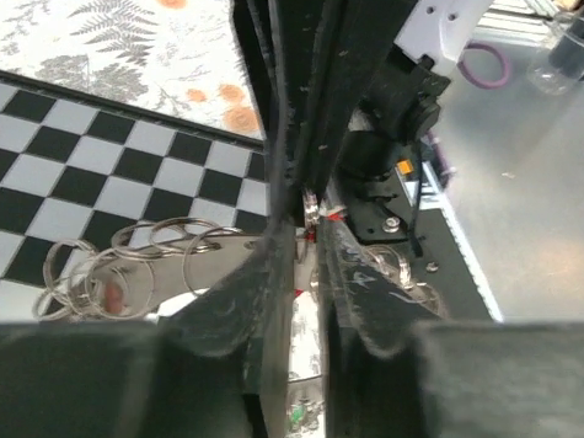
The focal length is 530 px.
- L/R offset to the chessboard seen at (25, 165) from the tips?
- 23cm to the left, roughly.
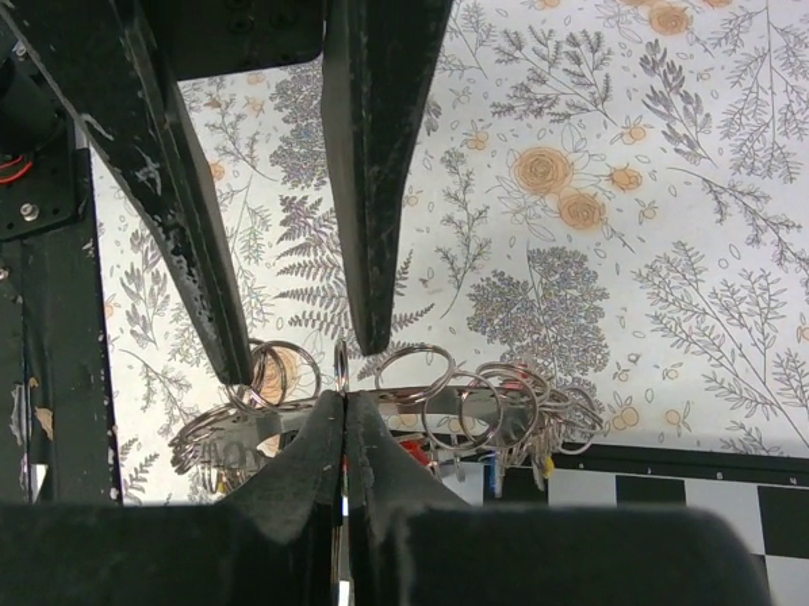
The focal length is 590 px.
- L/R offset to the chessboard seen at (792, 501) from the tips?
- 23cm to the right, roughly.
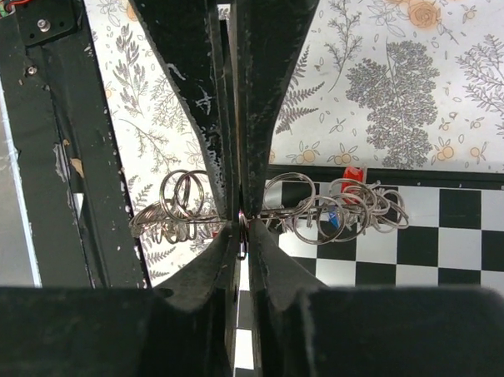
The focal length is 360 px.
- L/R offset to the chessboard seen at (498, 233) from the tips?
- 22cm to the right, roughly.
